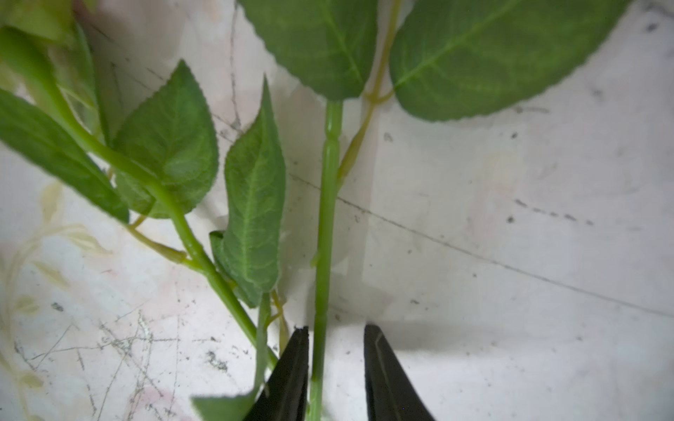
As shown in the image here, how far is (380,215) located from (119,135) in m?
0.095

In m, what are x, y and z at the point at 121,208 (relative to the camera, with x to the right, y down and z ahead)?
(-0.071, 0.001, 0.079)

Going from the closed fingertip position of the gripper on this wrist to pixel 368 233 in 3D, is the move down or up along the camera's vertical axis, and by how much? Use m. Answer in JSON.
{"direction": "up", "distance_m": 0.041}

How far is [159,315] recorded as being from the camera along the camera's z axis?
124mm

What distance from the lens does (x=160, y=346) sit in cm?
13.1

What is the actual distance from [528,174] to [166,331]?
0.567ft

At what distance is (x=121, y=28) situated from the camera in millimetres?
84

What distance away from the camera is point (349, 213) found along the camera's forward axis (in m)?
0.084

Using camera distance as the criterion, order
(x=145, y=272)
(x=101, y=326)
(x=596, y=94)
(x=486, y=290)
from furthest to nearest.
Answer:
1. (x=101, y=326)
2. (x=145, y=272)
3. (x=486, y=290)
4. (x=596, y=94)

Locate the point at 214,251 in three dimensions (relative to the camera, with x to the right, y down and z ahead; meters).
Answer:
(-0.046, 0.017, 0.092)

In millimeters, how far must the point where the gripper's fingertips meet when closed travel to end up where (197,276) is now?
69

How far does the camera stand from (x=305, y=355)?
0.280ft

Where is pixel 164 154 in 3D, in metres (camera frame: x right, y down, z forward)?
(-0.062, -0.018, 0.086)

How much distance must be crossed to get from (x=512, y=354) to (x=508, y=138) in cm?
7.2

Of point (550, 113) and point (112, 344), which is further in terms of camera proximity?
point (112, 344)

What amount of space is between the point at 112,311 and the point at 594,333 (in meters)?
0.217

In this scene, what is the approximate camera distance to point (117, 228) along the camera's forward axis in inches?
4.46

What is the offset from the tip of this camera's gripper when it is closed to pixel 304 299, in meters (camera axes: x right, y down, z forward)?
(-0.013, -0.014, 0.004)

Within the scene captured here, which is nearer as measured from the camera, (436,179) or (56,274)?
(436,179)

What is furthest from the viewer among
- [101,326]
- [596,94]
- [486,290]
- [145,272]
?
[101,326]

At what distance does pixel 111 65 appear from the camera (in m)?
0.089

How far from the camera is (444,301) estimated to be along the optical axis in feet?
0.280

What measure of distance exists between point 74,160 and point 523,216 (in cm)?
13.9

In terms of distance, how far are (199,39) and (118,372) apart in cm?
18.9

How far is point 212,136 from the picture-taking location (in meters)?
0.087

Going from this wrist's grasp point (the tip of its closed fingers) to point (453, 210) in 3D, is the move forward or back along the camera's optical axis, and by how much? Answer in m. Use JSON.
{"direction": "back", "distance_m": 0.019}

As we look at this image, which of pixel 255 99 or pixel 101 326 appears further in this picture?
pixel 101 326
